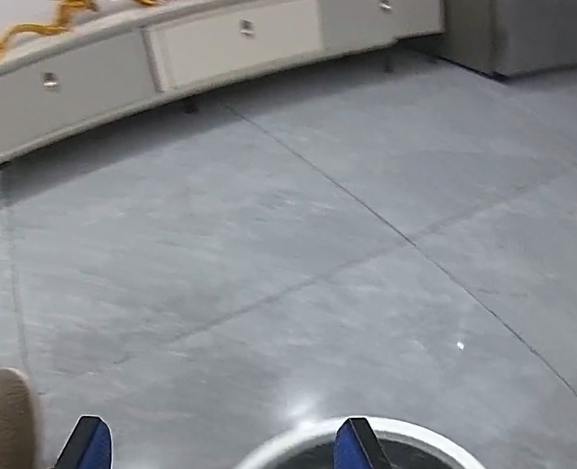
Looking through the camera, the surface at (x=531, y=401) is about 683mm away.
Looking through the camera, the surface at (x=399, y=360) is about 775mm away.
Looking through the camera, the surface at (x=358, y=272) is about 957mm away.
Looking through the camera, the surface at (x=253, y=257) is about 1015mm away.
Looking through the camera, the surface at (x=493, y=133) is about 1420mm away.
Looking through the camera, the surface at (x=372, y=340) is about 814mm away.
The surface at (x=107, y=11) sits 1463mm from the camera.
